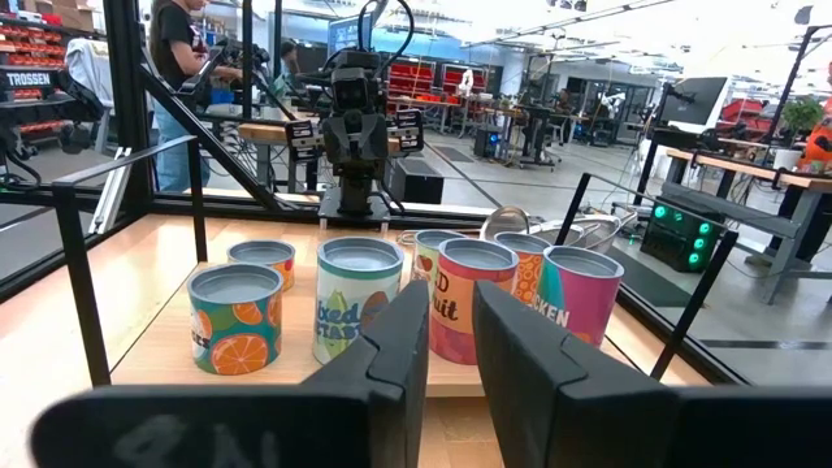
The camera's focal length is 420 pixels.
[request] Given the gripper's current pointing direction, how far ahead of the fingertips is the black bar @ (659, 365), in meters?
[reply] Looks like 0.185m.
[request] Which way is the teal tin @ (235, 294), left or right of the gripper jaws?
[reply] For the teal tin @ (235, 294), it's left.
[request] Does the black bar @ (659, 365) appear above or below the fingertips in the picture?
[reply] The black bar @ (659, 365) appears below the fingertips in the picture.
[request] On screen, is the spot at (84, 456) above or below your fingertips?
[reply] The spot at (84, 456) appears below the fingertips in the image.
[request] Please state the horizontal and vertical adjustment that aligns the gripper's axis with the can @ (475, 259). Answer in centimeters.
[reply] Aligning the claw with the can @ (475, 259) in gripper coordinates takes 3.7cm to the right and 8.1cm down.
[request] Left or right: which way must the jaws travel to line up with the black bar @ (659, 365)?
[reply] Right, as far as I can tell.
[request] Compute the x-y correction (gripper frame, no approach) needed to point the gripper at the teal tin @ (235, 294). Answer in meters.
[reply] The in-plane displacement from the gripper axis to the teal tin @ (235, 294) amounts to 0.139m to the left and 0.088m down.
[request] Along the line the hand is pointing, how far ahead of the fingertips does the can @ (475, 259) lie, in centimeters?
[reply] About 21.7cm along the axis.
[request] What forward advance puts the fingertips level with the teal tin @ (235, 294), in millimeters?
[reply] Around 169mm forward.
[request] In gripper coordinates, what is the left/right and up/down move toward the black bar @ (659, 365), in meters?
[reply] To line the gripper up with the black bar @ (659, 365) in its own frame, it should move 0.186m to the right and 0.161m down.
